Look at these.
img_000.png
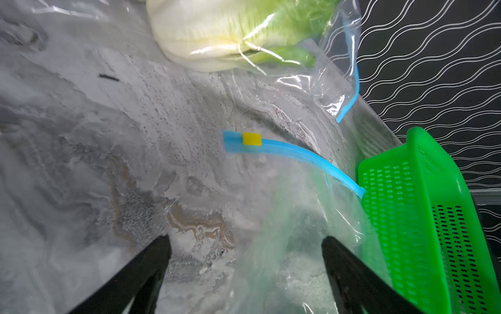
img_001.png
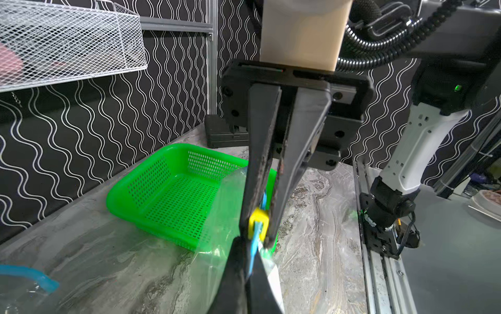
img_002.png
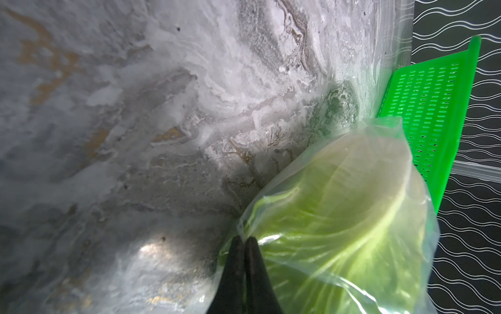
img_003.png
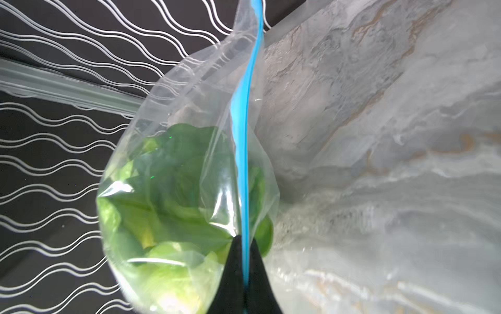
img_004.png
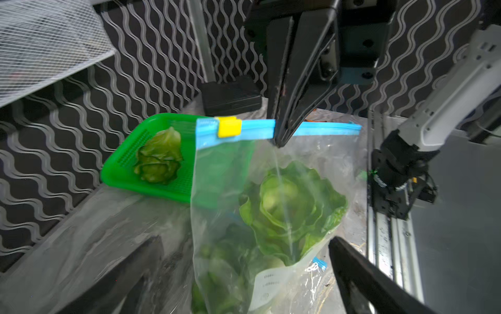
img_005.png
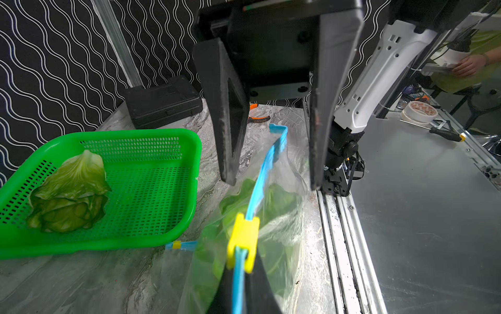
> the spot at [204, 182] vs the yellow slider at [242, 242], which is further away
the spot at [204, 182]
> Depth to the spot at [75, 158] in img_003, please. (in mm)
300 millimeters
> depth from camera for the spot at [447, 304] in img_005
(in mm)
327 millimeters
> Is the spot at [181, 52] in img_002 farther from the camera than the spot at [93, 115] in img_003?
no
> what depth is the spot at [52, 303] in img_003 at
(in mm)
269 millimeters
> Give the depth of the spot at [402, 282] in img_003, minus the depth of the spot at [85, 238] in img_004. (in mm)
-333 millimeters
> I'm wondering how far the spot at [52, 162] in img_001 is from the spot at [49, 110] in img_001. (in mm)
114 millimeters
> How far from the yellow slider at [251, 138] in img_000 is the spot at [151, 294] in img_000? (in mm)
164 millimeters
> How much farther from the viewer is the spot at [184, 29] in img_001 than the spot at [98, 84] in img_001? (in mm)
178 millimeters
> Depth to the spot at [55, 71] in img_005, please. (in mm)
483 millimeters
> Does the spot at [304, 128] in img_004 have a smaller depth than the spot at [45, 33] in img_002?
no
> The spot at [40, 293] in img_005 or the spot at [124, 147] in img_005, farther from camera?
the spot at [124, 147] in img_005
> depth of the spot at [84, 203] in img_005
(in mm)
344 millimeters
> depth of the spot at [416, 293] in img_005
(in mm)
337 millimeters
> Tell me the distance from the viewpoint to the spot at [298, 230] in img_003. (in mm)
147 millimeters
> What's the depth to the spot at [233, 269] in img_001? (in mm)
71 millimeters
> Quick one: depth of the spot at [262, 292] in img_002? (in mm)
61 millimeters
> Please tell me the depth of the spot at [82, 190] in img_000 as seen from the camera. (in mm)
128 millimeters
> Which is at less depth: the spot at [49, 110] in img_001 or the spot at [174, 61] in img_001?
the spot at [49, 110] in img_001
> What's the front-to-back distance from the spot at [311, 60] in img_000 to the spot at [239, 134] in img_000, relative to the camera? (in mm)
33 millimeters
